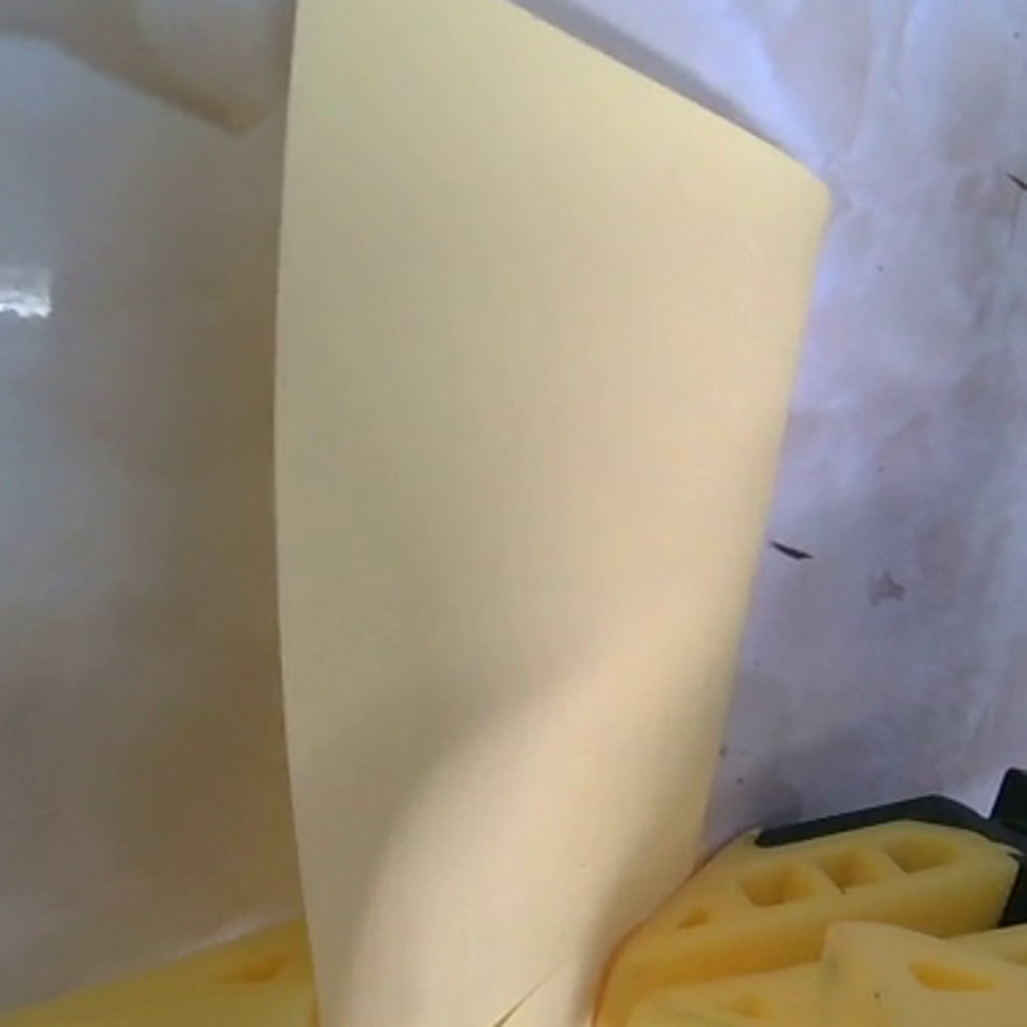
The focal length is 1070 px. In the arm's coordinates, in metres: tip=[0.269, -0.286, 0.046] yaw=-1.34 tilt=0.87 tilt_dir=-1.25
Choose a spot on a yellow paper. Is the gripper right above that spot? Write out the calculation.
Yellow paper: at (546, 266)
Spot straight below the gripper: (424, 863)
Offset right in the picture ≈ 0.022 m
Offset up in the picture ≈ 0.056 m
Picture right, in the arm's axes = (cos(yaw), sin(yaw)) = (cos(-1.34), sin(-1.34)) = (0.229, -0.973)
Picture up, in the arm's axes = (-sin(yaw), cos(yaw)) = (0.973, 0.229)
Move = offset right * picture right + offset up * picture up = 0.022 * (0.229, -0.973) + 0.056 * (0.973, 0.229) = (0.060, -0.009) m
New position = tip + move = (0.269, -0.286) + (0.060, -0.009) = (0.329, -0.295) m
Distance to move = sqrt(0.060^2 + (-0.009)^2) = 0.061 m
Lined up (within 0.02 m)? 0.061 >= 0.02, so no
